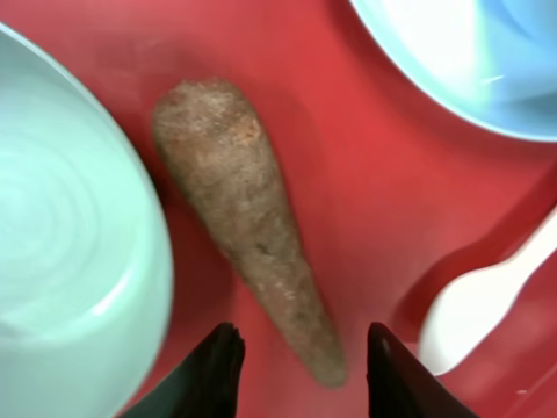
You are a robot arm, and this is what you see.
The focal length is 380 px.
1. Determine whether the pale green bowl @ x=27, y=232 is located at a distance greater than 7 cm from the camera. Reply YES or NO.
YES.
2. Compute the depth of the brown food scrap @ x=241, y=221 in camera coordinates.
11.5 cm.
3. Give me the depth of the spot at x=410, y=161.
14.6 cm.
